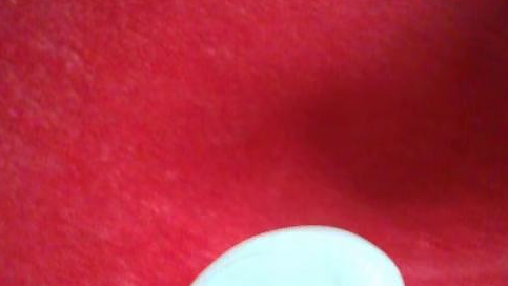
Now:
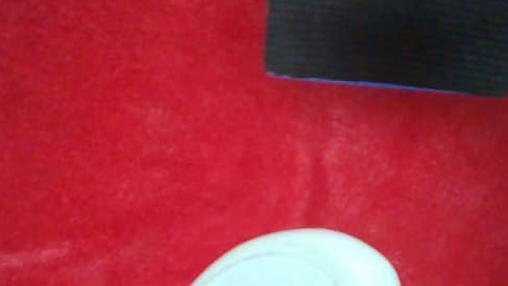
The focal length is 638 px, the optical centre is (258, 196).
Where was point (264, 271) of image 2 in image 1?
moved
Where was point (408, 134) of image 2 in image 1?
out of view
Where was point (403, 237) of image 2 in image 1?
out of view
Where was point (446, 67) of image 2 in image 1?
out of view
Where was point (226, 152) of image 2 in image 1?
out of view
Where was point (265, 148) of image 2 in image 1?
out of view
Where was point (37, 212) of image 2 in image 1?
out of view
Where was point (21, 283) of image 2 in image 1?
out of view
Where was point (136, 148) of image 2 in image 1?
out of view
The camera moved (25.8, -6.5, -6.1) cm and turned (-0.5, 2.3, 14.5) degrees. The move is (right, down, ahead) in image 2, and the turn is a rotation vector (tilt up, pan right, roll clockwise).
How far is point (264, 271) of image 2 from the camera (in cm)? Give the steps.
Same point in image 1: it moved, so can't triangulate
Estimated depth ≈ 10.9 cm
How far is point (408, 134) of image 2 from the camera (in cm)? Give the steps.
Same point in image 1: out of view, so can't triangulate
Estimated depth ≈ 30.3 cm
